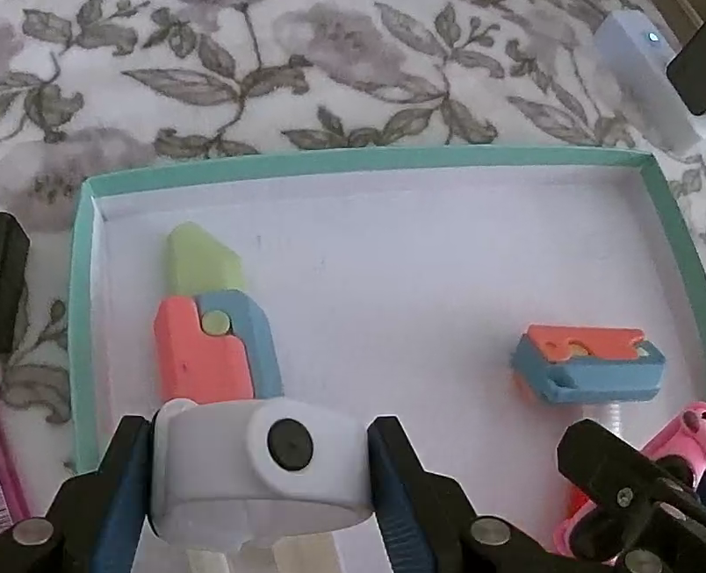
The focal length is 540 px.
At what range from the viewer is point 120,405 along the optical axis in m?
0.182

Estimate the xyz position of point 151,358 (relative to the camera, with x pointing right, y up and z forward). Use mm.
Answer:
(-75, -27, 191)

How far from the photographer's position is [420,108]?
0.272 meters

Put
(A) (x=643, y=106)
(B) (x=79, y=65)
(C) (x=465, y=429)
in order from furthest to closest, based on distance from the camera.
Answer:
(A) (x=643, y=106)
(B) (x=79, y=65)
(C) (x=465, y=429)

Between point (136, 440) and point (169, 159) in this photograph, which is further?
point (169, 159)

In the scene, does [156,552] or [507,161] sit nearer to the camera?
[156,552]

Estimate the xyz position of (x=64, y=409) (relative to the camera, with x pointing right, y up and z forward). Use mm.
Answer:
(-107, -47, 178)

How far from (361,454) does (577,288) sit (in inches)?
7.01

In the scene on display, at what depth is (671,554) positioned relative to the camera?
8.5cm

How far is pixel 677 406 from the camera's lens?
239 mm

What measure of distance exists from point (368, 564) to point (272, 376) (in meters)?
0.080

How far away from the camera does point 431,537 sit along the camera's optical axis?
7.9cm

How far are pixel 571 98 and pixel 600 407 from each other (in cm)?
19.5

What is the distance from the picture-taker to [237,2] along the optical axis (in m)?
0.277

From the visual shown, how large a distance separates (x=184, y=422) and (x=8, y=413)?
12.1 centimetres

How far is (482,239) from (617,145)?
141 mm

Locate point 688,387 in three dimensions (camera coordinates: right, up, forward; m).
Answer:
(0.183, -0.052, 0.246)

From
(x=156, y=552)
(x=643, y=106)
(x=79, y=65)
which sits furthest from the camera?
(x=643, y=106)

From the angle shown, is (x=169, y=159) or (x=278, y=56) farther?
(x=278, y=56)

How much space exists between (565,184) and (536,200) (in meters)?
0.026

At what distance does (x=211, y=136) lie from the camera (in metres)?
0.237

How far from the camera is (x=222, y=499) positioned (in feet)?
0.303

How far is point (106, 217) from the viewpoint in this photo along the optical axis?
0.203 metres
